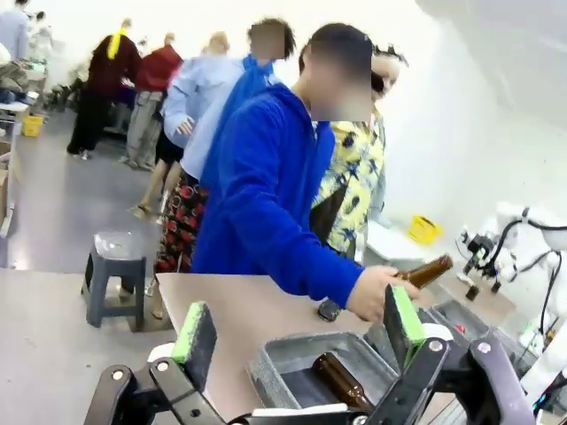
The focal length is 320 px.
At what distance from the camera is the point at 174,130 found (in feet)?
4.78

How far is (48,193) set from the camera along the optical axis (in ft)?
6.92

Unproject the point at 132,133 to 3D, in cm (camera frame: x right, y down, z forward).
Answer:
(-164.4, -91.1, 313.3)

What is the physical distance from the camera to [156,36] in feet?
10.06

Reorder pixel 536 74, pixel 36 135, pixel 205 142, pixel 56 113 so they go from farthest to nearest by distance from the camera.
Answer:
pixel 56 113
pixel 36 135
pixel 536 74
pixel 205 142

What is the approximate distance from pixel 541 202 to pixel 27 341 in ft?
13.62

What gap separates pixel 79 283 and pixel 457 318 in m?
1.90

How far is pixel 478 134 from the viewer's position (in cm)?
299.0

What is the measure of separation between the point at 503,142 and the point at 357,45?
319.3 centimetres

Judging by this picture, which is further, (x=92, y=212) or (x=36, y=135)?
(x=36, y=135)

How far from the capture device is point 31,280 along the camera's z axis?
1338 millimetres

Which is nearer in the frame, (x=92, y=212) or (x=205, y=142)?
(x=205, y=142)

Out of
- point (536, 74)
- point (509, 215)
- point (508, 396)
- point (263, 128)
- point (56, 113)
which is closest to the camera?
point (508, 396)

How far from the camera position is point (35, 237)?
1635mm

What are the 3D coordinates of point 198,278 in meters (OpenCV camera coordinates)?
(-0.215, 0.151, 0.768)

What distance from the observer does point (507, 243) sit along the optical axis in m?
1.02

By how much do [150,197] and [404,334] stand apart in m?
2.77

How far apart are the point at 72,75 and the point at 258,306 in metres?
3.93

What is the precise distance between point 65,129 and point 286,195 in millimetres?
4052

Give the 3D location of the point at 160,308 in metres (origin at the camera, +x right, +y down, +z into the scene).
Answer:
(-0.688, 0.505, 1.650)

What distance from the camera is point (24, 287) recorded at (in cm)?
127.1

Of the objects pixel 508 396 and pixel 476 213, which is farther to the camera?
pixel 476 213

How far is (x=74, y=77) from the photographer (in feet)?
10.14
